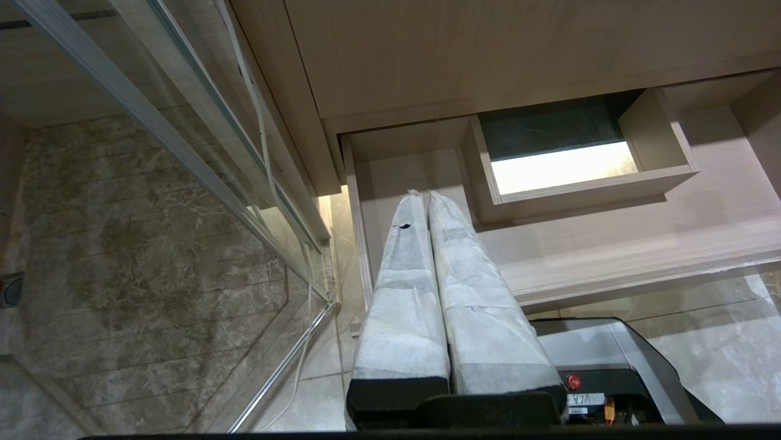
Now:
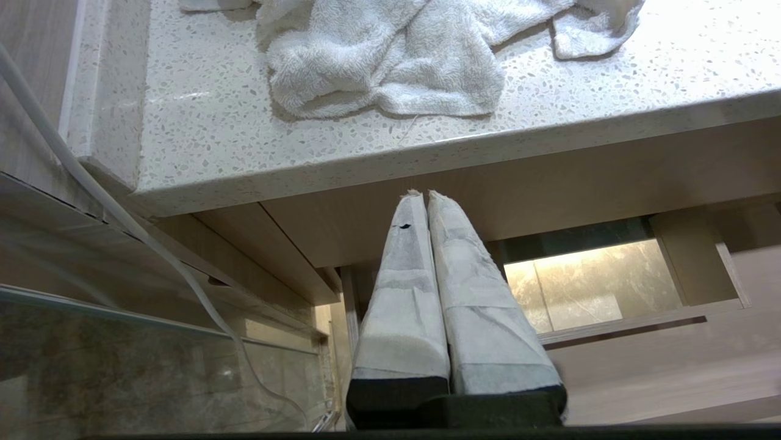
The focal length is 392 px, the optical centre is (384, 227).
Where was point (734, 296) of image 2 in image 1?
[685, 162]
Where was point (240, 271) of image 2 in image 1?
[259, 86]
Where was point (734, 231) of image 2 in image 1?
[692, 129]
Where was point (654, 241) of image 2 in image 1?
[622, 143]
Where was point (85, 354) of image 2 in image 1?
[106, 259]
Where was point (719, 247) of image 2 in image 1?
[673, 124]
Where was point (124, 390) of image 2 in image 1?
[142, 288]
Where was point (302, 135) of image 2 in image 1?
out of view
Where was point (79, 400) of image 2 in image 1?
[101, 297]
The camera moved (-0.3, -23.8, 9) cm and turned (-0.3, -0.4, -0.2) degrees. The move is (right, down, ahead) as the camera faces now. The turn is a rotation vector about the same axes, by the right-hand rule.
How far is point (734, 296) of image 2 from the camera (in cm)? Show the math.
In image 1: (685, 162)
Lens distortion: too large to triangulate
Depth by eye ≈ 63.6 cm
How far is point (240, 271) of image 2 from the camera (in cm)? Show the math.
In image 1: (259, 86)
Lens distortion: small
Without the rotation = (259, 86) rotated by (0.3, 0.4, 0.2) degrees = (262, 84)
Disparity in y = 84 - 271 = -187 px
Pixels from centre = 84 - 227 = -143 px
Depth = (focal length · move down - pixels from centre · move ahead) / disparity = (392 · (-23.8) - (-143) · 9) / (-187) = (-9329.6 - (-1287)) / (-187) = -8042.6 / (-187) = 43.0 cm
